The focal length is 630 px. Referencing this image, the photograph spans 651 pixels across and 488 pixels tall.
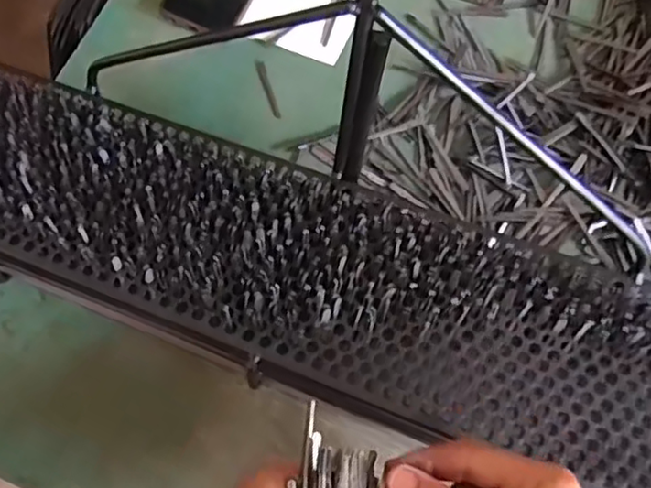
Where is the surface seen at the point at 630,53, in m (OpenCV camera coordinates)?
(0.278, -0.175, 0.597)

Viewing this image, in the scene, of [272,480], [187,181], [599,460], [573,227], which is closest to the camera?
[272,480]

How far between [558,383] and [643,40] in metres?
0.367

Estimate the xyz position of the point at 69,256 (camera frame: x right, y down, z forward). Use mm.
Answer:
(-175, 9, 421)

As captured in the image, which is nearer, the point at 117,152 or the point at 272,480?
the point at 272,480

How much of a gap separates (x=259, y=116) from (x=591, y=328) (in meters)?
0.315

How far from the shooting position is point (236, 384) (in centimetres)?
45.4

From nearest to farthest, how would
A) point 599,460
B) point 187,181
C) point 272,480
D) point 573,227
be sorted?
1. point 272,480
2. point 599,460
3. point 187,181
4. point 573,227

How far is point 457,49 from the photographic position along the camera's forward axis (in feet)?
1.968

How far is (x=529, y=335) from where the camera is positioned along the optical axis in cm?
41.8

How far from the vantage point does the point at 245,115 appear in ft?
1.857

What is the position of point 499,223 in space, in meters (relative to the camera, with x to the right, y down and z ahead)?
(0.138, -0.017, 0.519)

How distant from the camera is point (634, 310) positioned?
0.421 m

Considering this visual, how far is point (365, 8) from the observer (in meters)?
0.317

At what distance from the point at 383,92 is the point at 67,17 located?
12.58 inches

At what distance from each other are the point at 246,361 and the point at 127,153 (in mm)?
173

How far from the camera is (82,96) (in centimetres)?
47.0

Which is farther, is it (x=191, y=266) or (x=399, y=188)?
(x=399, y=188)

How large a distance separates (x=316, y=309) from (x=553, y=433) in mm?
156

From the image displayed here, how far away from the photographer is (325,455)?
33.9 centimetres

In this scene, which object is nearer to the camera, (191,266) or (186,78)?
(191,266)

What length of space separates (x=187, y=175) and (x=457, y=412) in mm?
234

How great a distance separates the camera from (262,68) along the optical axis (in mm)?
585
